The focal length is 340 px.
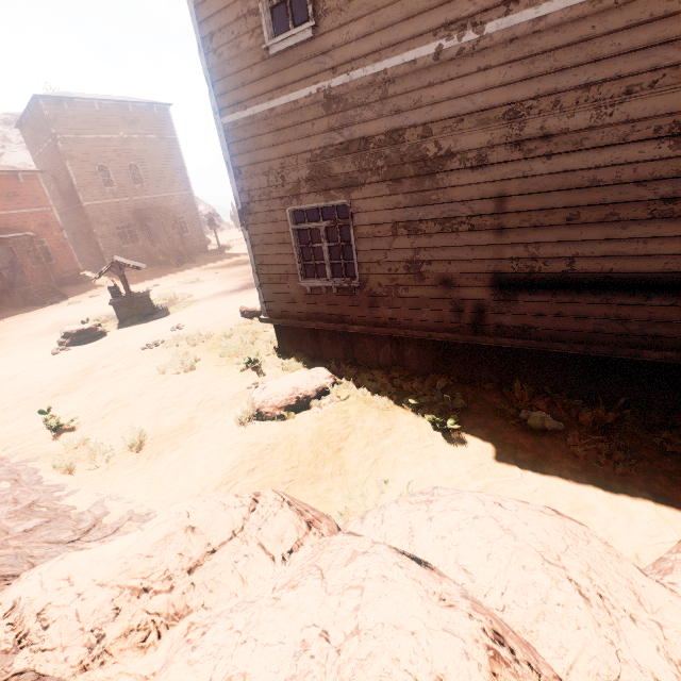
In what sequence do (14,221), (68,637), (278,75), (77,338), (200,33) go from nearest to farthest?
(68,637) → (278,75) → (200,33) → (77,338) → (14,221)

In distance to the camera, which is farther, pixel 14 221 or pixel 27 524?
pixel 14 221

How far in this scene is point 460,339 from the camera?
5773mm

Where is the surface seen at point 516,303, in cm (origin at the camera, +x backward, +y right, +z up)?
(-518, 268, 56)

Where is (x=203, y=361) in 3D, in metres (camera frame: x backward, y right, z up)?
(-8.80, -3.54, -0.54)

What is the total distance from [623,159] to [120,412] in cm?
915

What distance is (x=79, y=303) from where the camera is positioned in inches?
687

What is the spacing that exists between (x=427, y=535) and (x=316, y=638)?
153 centimetres

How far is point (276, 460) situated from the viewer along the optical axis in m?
5.06

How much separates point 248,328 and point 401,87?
296 inches

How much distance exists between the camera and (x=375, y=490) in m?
4.35

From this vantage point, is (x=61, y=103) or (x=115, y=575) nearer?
(x=115, y=575)

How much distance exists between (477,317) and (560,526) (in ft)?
11.0

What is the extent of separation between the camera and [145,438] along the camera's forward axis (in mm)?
5836

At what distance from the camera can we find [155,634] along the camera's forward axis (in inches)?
78.8

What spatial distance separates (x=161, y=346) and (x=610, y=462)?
10.7m

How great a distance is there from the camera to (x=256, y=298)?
45.2 feet

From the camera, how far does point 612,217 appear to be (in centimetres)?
420

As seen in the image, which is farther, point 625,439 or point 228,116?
point 228,116

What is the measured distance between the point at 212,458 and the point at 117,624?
3.42m

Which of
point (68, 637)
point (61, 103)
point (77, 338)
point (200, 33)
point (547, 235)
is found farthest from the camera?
point (61, 103)

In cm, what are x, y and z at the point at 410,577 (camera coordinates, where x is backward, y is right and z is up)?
(-185, 38, -129)

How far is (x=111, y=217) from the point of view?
24359 millimetres
